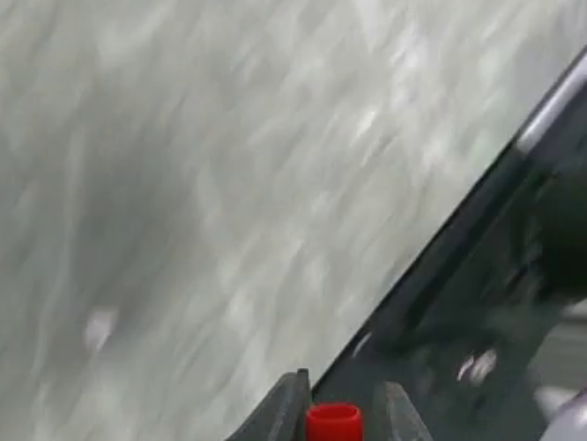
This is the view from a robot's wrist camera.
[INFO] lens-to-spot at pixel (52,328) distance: 20.8 cm.
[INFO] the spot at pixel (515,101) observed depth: 34.2 cm.
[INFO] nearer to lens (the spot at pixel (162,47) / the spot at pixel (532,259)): The spot at pixel (162,47).
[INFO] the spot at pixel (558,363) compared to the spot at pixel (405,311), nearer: The spot at pixel (405,311).
